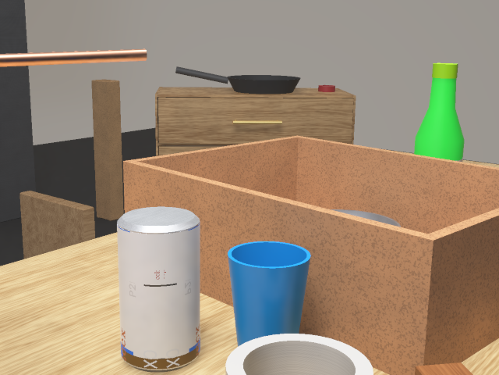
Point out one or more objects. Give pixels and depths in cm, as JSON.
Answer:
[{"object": "cup", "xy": [267, 287], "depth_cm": 52.5}]

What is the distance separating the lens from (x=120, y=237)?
1.739ft

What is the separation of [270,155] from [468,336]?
0.429 metres

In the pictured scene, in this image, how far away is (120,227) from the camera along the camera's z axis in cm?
52.8

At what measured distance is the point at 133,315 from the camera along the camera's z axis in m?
0.534

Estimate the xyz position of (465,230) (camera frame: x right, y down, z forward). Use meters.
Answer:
(0.170, 0.033, 0.532)

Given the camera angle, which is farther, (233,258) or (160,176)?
(160,176)

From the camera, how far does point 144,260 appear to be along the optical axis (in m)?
0.519

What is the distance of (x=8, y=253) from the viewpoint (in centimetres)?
292.2

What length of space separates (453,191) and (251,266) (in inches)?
14.66

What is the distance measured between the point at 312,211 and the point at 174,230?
0.128 m

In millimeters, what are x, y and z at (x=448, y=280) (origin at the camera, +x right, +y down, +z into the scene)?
(155, 72, 526)

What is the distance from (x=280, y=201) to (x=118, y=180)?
2.902 metres

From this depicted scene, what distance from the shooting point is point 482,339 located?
590mm

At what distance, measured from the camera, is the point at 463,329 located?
1.837 feet

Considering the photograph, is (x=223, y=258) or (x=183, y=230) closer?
(x=183, y=230)

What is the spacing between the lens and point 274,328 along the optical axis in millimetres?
537

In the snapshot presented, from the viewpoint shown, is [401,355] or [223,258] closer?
[401,355]
